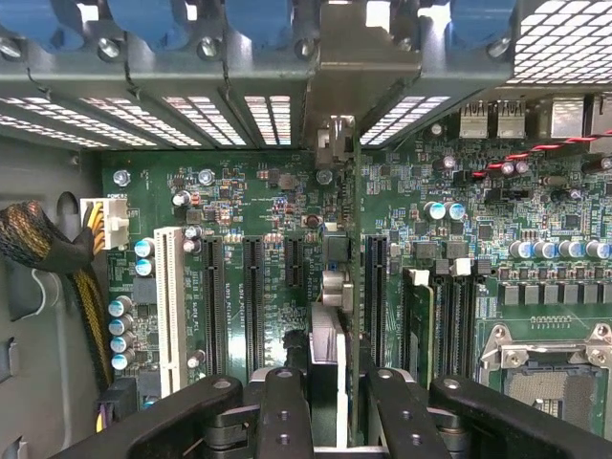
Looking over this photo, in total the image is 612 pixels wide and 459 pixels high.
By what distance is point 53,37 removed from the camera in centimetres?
7.0

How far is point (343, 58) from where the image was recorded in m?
0.079

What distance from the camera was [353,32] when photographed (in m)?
0.077

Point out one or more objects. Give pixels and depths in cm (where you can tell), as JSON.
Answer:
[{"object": "gpu", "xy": [336, 277]}, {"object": "green motherboard", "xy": [240, 201], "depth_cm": 18.9}]

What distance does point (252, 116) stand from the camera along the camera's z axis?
0.379 ft

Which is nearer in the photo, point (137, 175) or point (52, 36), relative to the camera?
point (52, 36)

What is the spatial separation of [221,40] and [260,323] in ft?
0.475

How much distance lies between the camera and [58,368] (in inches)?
6.39

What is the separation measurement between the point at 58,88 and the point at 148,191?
10.6 cm

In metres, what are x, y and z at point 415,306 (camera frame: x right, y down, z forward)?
(0.053, 0.035, 0.180)

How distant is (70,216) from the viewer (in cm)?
17.3

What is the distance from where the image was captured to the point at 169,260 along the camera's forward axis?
17.6 centimetres

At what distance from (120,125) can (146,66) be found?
2.23 inches

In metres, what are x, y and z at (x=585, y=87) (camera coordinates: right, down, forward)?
(0.116, -0.060, 0.153)

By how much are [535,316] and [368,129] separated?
141 millimetres

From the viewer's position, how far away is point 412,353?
0.185 m

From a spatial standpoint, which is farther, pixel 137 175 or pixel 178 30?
pixel 137 175

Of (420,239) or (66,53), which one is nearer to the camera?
(66,53)
